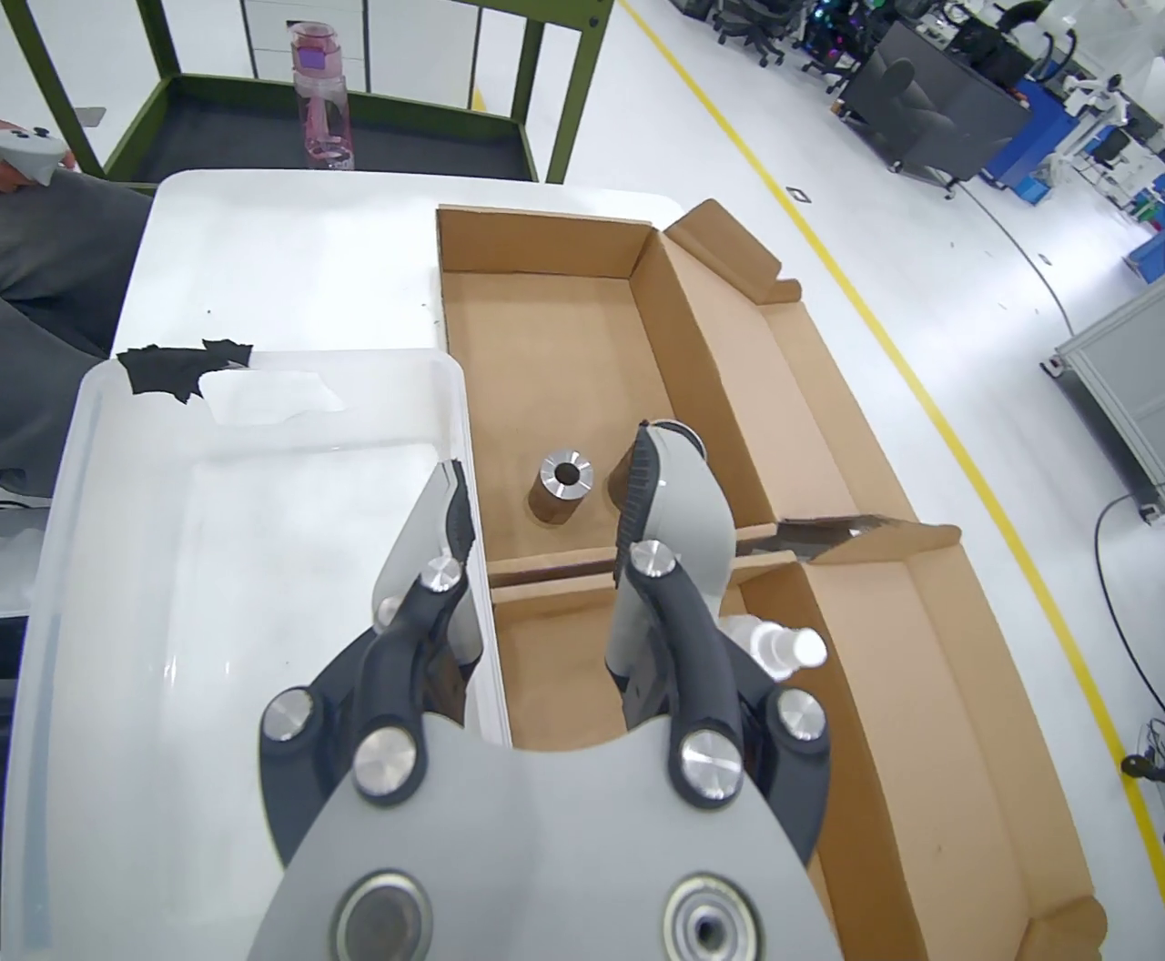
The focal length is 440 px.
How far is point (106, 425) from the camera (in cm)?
21.9
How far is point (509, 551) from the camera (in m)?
0.321
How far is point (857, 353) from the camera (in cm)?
161.0
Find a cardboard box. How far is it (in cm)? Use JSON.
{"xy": [584, 328], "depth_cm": 43.3}
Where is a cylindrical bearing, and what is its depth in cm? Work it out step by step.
Pixel: (564, 479)
Edges: (539, 470), (580, 501)
Size in pixels = sqrt((580 - 539)^2 + (501 - 470)^2) = 51 px
Actual size ≈ 3.5 cm
Depth = focal length * actual size / size in pixels = 440 * 3.5 / 51 = 30.2 cm
